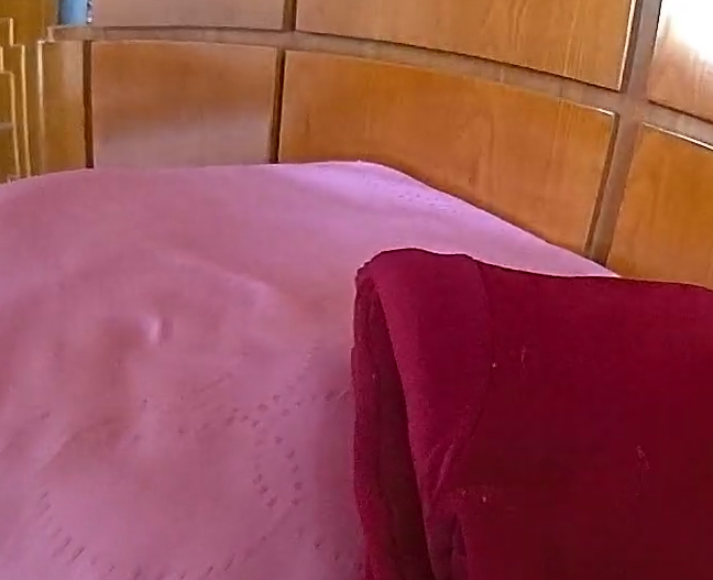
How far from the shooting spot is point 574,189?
60.3 cm

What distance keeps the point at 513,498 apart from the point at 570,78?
496mm

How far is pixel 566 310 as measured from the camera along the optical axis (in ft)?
0.907

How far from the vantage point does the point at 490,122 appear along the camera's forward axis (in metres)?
0.630

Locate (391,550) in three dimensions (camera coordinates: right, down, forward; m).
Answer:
(0.010, 0.068, 0.170)

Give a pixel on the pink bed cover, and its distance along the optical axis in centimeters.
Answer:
(65, 484), 23.0 centimeters

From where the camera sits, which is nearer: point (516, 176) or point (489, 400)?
point (489, 400)

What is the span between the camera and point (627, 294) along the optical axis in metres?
0.309

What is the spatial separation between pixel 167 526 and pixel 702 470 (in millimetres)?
180

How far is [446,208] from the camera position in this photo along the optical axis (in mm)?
634

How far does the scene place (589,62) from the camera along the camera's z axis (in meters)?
0.559

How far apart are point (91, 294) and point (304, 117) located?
41.9 cm

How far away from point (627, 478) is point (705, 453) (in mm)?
37

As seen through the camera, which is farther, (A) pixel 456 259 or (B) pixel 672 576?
(A) pixel 456 259

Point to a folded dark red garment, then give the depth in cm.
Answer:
(637, 528), 16.6 cm

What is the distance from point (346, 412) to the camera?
28.8 centimetres

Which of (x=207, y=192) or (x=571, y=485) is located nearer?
(x=571, y=485)

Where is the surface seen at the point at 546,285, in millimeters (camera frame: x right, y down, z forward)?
(84, -4, 299)

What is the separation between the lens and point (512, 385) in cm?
22.6
